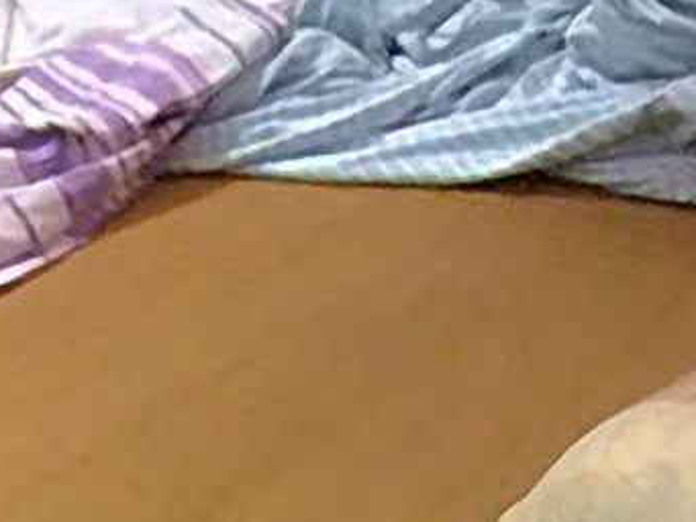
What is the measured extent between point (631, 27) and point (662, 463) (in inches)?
20.72

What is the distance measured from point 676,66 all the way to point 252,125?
0.330 m

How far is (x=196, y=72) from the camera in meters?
1.016

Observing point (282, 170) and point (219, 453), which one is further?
point (282, 170)

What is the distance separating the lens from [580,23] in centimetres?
104.5

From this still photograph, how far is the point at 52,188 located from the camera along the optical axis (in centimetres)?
91.3

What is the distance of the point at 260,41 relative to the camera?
1077mm

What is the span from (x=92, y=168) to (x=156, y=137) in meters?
0.052

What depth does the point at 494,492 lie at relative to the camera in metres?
0.647

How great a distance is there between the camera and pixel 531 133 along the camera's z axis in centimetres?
96.6

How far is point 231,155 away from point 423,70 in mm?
173

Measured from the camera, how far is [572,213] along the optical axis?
3.074 feet

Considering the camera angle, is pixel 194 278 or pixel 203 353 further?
pixel 194 278

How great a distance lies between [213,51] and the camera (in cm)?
104.5

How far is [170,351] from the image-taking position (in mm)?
781

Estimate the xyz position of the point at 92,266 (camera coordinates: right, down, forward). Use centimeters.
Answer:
(-16.8, 0.3, 87.7)

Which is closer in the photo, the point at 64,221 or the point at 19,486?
the point at 19,486

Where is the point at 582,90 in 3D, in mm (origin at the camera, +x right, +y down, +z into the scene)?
(188, -136, 1035)

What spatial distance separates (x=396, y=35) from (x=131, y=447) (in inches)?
20.71

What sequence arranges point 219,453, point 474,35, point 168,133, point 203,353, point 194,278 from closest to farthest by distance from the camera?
point 219,453
point 203,353
point 194,278
point 168,133
point 474,35

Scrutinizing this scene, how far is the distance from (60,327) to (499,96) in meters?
0.389

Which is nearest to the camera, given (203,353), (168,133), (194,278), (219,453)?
(219,453)

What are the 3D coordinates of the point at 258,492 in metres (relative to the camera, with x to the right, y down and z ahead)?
(-0.045, 0.118, 0.672)
